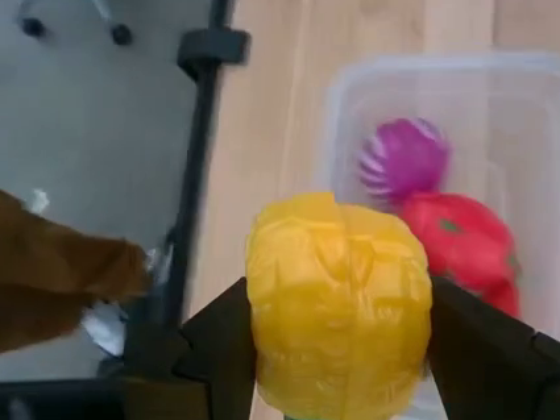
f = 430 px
depth at the tub at (471,62) - 20.4 centimetres.
estimated depth of the red toy at (460,240) - 21.1 centimetres.
nearer of the yellow toy pepper at (340,310) and the surface at (54,149) - The yellow toy pepper at (340,310).
depth of the purple striped toy at (401,159) - 23.4 centimetres.
